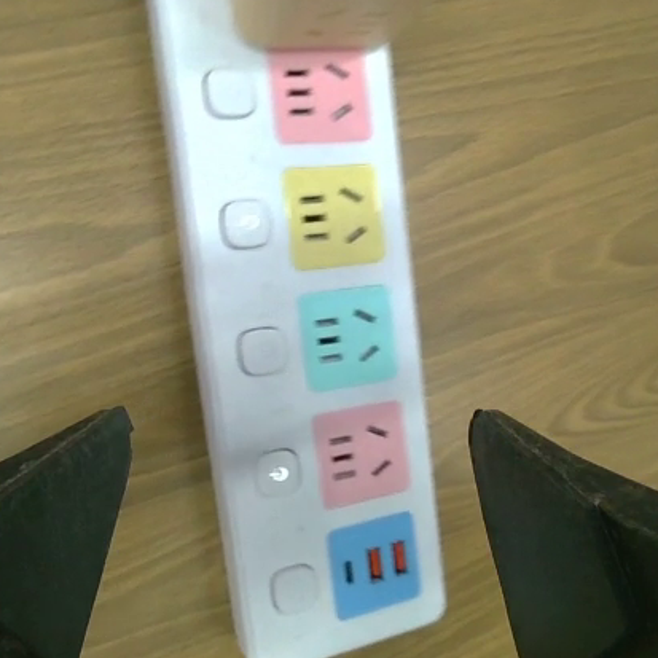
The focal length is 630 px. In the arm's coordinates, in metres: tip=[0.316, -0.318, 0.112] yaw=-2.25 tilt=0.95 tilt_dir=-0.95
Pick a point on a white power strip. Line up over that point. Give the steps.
White power strip: at (282, 139)
Spot straight below the gripper: (242, 405)
Error right in the picture ≈ 0.012 m
Error up in the picture ≈ 0.088 m
Picture right, in the arm's axes = (cos(yaw), sin(yaw)) = (cos(-2.25), sin(-2.25)) = (-0.628, -0.778)
Picture up, in the arm's axes = (-sin(yaw), cos(yaw)) = (0.778, -0.628)
Move = error right × picture right + error up × picture up = 0.012 × (-0.628, -0.778) + 0.088 × (0.778, -0.628) = (0.061, -0.065) m
Goal = tip + move = (0.316, -0.318) + (0.061, -0.065) = (0.377, -0.383) m
Length of the move = √(0.061² + (-0.065)²) = 0.089 m
Lined up already (within 0.02 m)? 0.089 ≥ 0.02, so no
